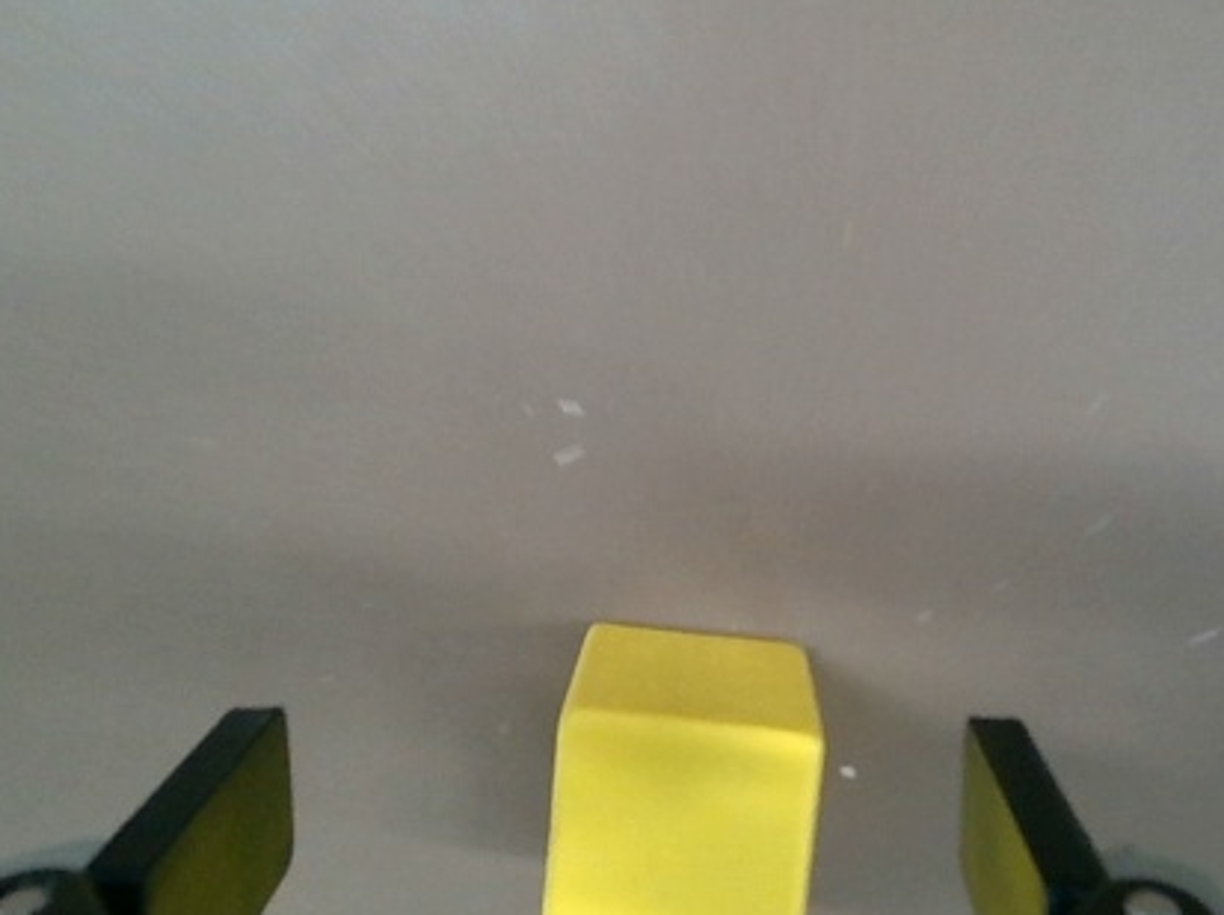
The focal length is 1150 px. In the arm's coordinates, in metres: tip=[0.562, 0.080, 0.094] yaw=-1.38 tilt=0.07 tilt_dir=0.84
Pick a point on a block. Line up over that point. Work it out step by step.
Block: pixel (689, 750)
Going straight down, the gripper lands at: (677, 572)
Error right in the image ~ 0.004 m
Error up in the image ~ -0.019 m
Image right, in the arm's axes = (cos(yaw), sin(yaw)) = (cos(-1.38), sin(-1.38)) = (0.190, -0.982)
Image up, in the arm's axes = (-sin(yaw), cos(yaw)) = (0.982, 0.190)
Move = error right * image right + error up * image up = 0.004 * (0.190, -0.982) + (-0.019) * (0.982, 0.190) = (-0.018, -0.008) m
Goal = tip + move = (0.562, 0.080) + (-0.018, -0.008) = (0.544, 0.072) m
Distance to move = sqrt((-0.018)**2 + (-0.008)**2) = 0.01970 m
Lined up before the move (within 0.02 m)? 0.01970 < 0.02, so yes
